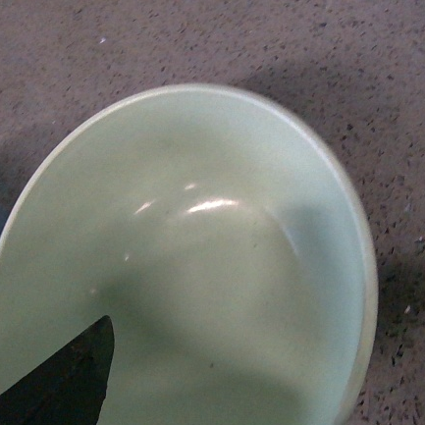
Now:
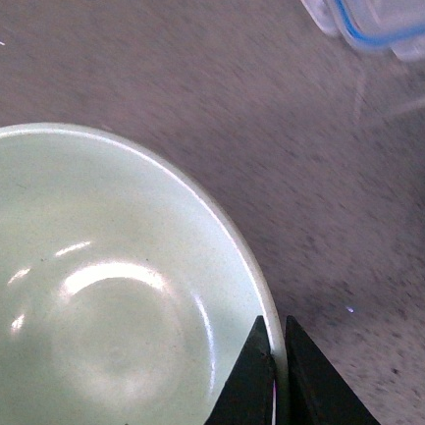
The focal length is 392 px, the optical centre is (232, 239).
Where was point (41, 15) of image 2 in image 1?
out of view
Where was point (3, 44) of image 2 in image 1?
out of view
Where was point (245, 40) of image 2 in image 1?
out of view
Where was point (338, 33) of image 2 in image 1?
out of view
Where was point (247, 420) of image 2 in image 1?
on the gripper
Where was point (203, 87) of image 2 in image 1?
out of view
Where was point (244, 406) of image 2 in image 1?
on the gripper
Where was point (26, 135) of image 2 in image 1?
moved
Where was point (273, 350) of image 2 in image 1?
on the gripper
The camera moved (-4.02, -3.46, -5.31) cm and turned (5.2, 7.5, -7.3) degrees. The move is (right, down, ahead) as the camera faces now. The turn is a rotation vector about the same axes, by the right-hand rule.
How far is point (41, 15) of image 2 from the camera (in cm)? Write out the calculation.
Match in image 1: out of view, so can't triangulate
Depth by eye ≈ 36.0 cm
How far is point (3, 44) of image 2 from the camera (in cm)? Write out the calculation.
Match in image 1: out of view, so can't triangulate
Depth by eye ≈ 35.8 cm
